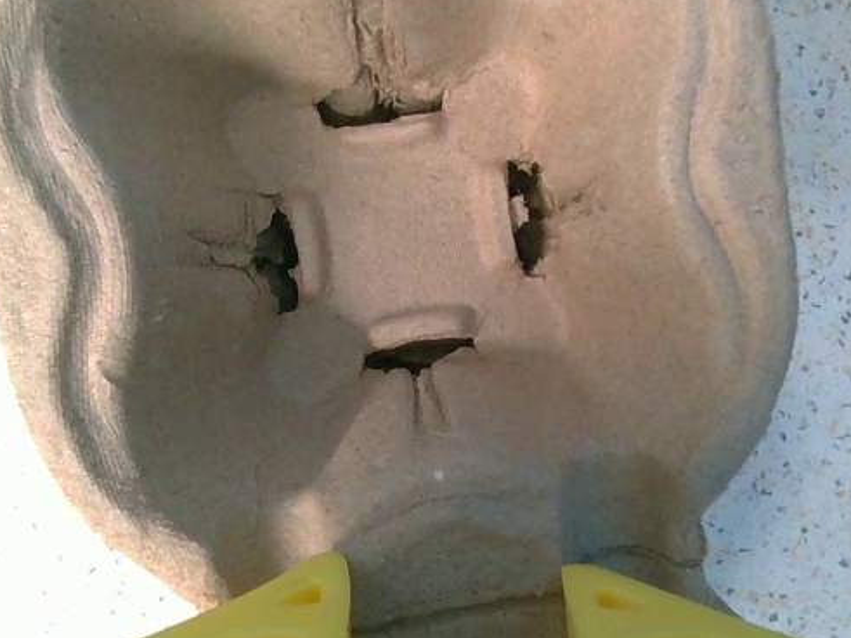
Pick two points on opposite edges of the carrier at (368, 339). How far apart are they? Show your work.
Real size ≈ 10.2 cm
Edges: (4, 339), (792, 339)
Apparent size = 792 − 4 = 788 px
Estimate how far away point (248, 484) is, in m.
0.094
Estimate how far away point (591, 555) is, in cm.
9.0
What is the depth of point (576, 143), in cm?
10.2
